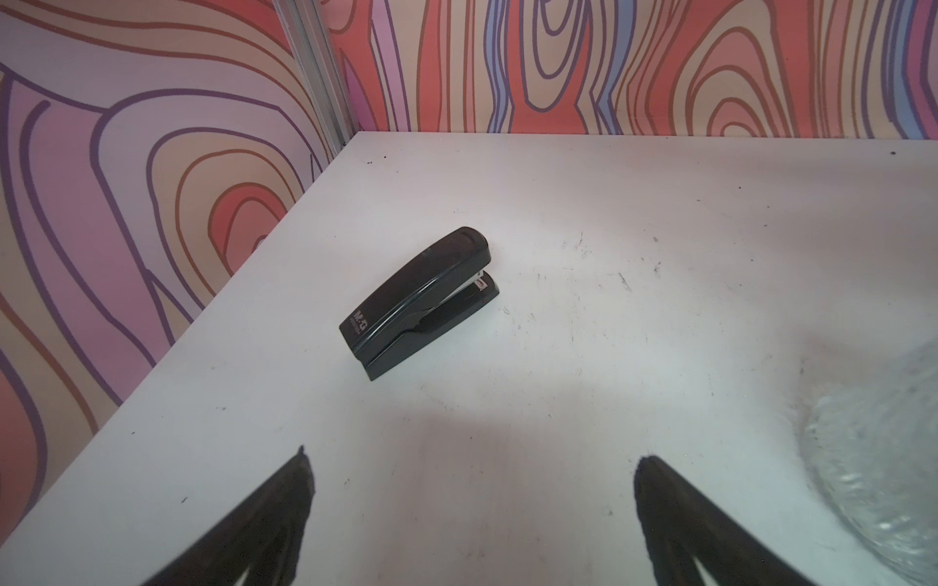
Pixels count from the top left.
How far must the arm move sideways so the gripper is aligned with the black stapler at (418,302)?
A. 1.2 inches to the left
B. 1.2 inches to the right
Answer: A. 1.2 inches to the left
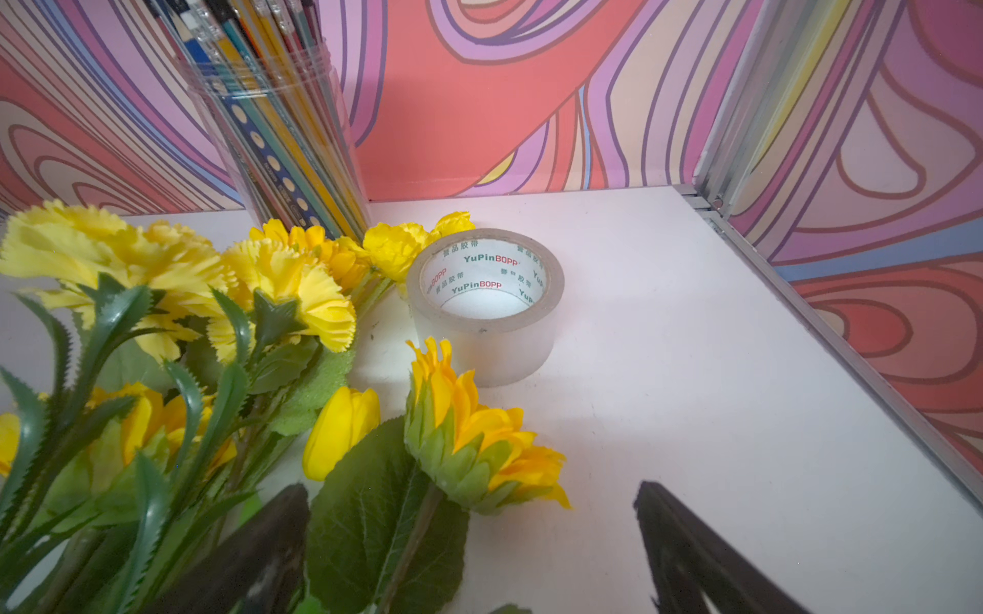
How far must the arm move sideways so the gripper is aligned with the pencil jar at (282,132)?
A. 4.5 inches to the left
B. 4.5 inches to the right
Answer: A. 4.5 inches to the left
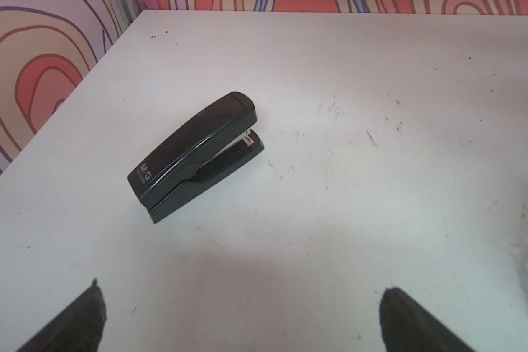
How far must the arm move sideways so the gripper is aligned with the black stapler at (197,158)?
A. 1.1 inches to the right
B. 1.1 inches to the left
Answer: B. 1.1 inches to the left
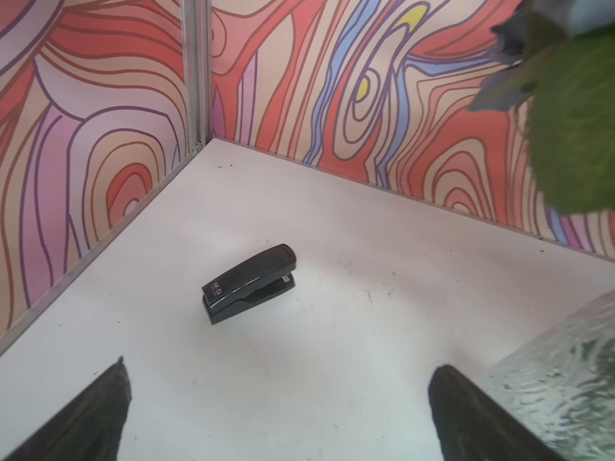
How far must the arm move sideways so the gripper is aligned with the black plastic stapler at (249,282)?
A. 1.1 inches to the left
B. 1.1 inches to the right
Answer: A. 1.1 inches to the left
